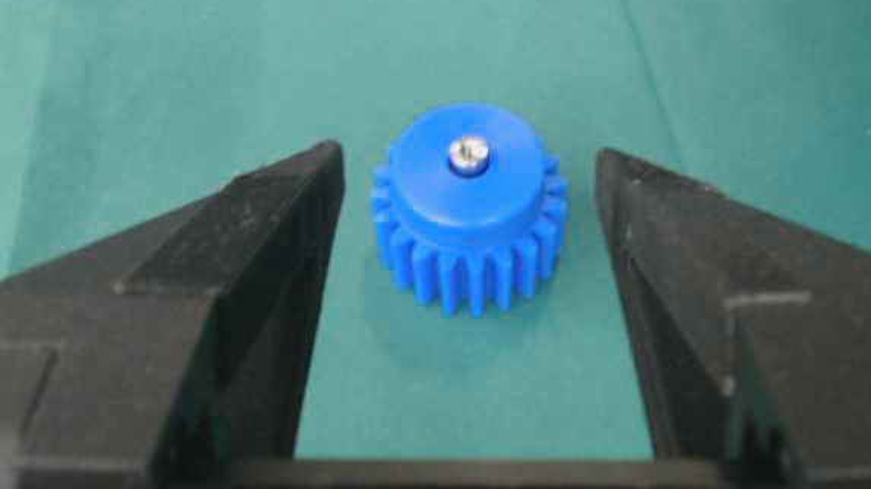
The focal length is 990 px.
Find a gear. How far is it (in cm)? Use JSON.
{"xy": [468, 205], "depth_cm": 30.4}
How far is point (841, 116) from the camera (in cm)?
38.1
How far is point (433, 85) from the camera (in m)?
0.393
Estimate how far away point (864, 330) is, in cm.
9.0
